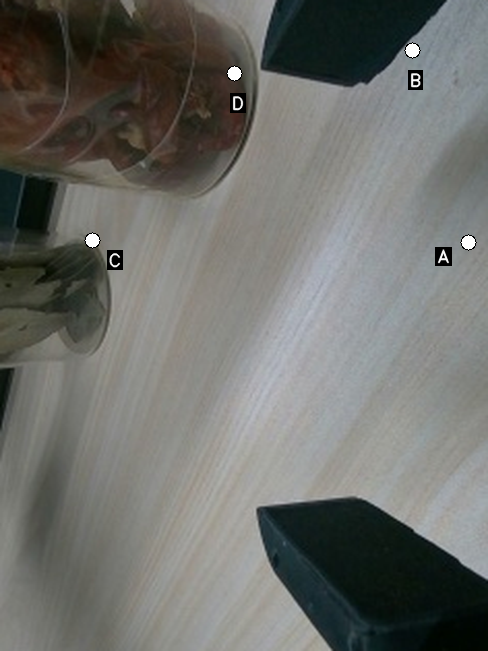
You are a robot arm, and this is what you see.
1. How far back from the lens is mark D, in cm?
14.5 centimetres
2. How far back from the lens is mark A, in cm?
11.1 centimetres
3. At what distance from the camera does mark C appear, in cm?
22.6 centimetres
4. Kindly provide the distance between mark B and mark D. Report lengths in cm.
5.5 centimetres
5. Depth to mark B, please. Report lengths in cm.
11.8 centimetres
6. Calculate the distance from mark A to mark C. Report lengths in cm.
17.6 centimetres
